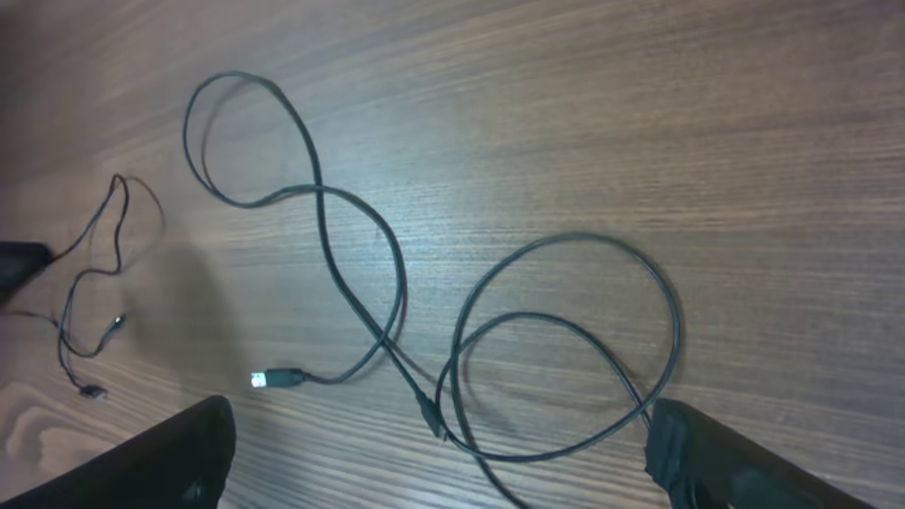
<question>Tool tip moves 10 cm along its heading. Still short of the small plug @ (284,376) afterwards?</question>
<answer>Yes.</answer>
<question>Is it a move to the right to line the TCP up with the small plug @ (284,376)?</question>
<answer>No.</answer>
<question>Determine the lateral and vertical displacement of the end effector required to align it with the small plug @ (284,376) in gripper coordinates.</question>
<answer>Left by 13.5 cm and down by 17.6 cm.</answer>
